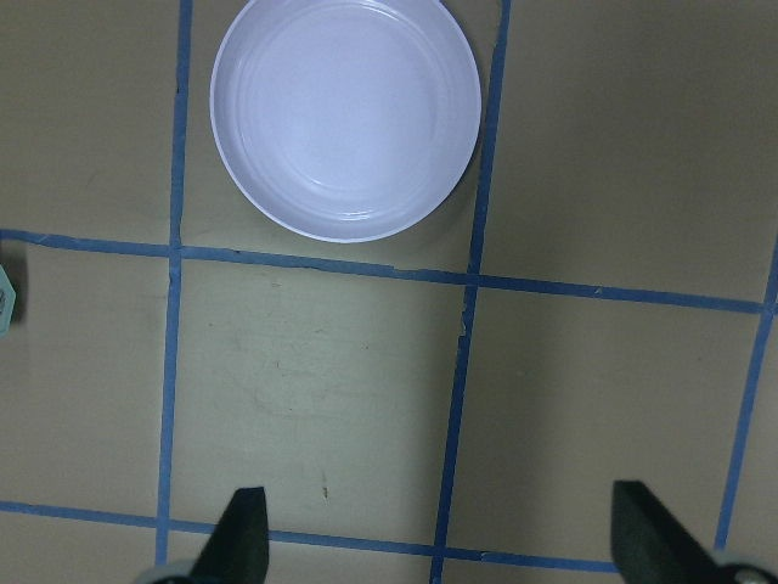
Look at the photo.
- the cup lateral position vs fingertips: Left by 12.8 inches
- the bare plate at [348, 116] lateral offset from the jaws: Left by 1.9 inches
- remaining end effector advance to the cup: 11.7 inches
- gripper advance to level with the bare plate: 11.7 inches
